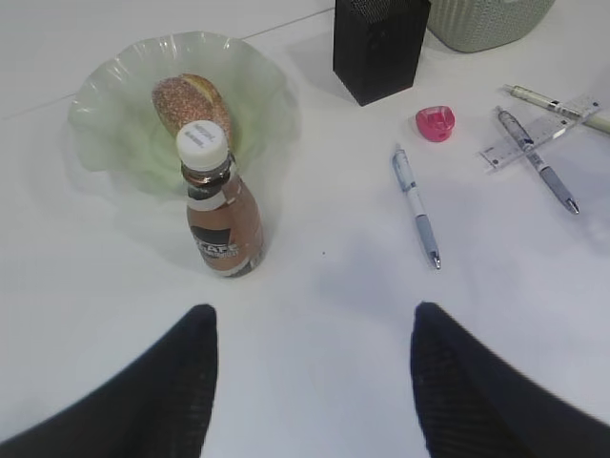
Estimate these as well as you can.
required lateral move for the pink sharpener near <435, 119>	Right.
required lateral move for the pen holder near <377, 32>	Right.
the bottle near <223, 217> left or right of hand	Left.
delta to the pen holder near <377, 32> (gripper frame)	Right by 0.066 m; up by 0.071 m; forward by 0.395 m.
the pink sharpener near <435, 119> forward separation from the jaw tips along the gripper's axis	0.410 m.
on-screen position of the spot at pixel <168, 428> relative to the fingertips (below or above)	Below.
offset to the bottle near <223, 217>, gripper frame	Left by 0.065 m; down by 0.055 m; forward by 0.223 m.
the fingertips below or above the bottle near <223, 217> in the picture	Below.
